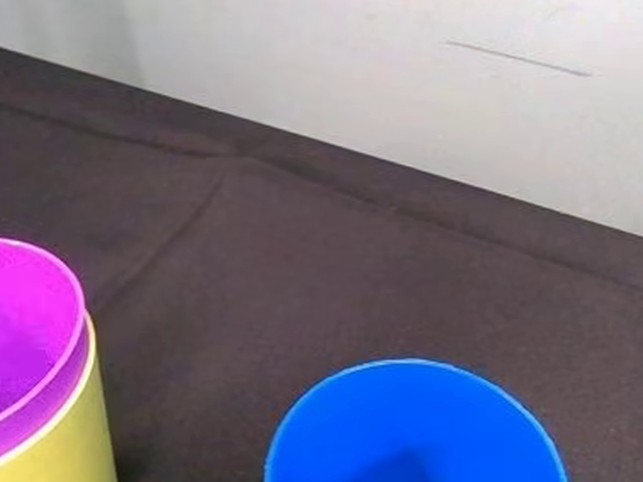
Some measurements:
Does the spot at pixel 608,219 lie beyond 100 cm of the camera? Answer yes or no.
No.
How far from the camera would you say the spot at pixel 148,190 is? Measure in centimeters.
Around 34.2 cm.
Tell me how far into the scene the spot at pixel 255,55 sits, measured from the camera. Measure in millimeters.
About 698 mm from the camera.
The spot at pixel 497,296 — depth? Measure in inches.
That's 11.4 in.
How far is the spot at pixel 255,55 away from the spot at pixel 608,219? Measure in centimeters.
I get 38.1 cm.
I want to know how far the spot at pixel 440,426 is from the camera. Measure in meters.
It's about 0.165 m away.
